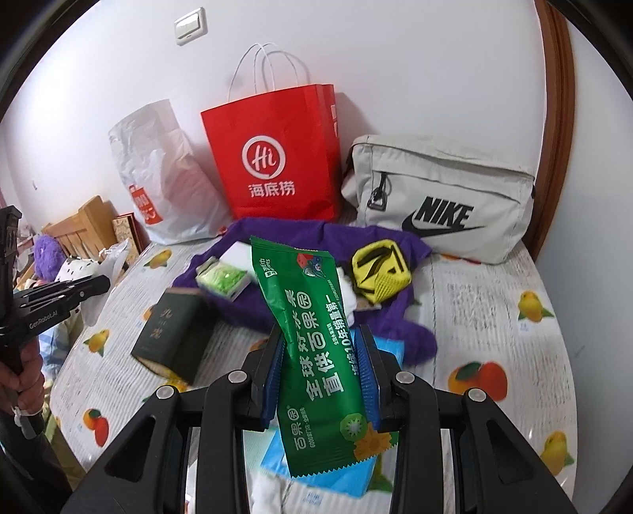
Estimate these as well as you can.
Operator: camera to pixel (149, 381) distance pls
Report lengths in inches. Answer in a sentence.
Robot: The range from the camera to pixel (149, 381) is 10.3 in.
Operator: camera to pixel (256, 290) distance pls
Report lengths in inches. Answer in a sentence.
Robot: The range from the camera to pixel (256, 290) is 14.2 in.
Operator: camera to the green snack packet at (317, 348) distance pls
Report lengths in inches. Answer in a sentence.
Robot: The range from the camera to the green snack packet at (317, 348) is 4.0 in.
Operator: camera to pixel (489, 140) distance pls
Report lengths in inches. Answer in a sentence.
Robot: The range from the camera to pixel (489, 140) is 14.7 in.
